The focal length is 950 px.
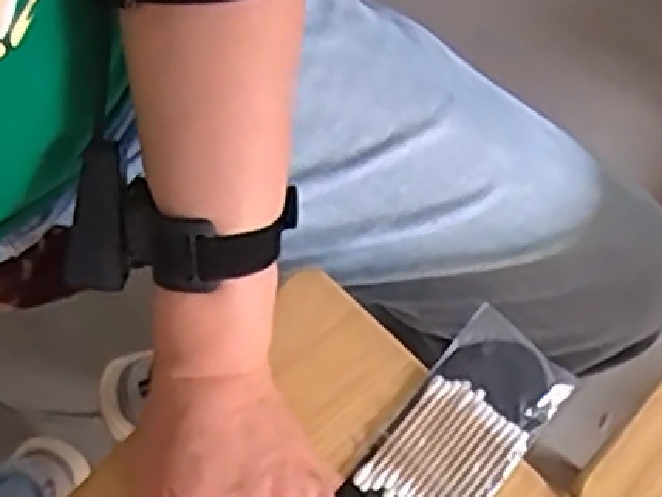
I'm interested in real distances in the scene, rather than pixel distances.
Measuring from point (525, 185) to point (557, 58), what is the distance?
2.362 ft

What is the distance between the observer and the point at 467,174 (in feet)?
1.858

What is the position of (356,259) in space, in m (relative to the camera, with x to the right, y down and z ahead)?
(0.015, 0.007, 0.580)

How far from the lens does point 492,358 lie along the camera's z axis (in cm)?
51.9

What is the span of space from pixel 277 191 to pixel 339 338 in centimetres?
11.1

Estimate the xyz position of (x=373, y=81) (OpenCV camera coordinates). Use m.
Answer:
(0.025, -0.097, 0.555)

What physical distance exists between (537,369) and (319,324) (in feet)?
0.390

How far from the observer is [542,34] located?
4.121 ft

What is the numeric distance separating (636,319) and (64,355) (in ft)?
1.968

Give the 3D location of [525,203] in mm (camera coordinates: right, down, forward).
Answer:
(116, -27, 578)

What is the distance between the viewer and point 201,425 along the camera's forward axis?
0.442m

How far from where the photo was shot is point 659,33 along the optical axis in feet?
4.152

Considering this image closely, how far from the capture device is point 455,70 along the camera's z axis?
0.596 meters

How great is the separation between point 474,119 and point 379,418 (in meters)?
0.192

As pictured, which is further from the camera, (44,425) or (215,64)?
(44,425)

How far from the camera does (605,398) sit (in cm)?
109.2

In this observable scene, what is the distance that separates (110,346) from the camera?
38.71 inches

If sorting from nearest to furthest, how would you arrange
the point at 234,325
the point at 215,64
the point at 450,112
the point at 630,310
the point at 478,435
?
the point at 215,64 < the point at 234,325 < the point at 478,435 < the point at 450,112 < the point at 630,310

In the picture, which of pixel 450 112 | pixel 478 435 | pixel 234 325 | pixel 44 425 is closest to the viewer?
pixel 234 325

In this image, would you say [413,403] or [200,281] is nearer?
[200,281]

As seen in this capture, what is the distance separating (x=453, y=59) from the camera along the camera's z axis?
60.2 cm

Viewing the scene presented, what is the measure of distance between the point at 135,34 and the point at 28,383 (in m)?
0.673

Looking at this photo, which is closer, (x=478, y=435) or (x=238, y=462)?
(x=238, y=462)
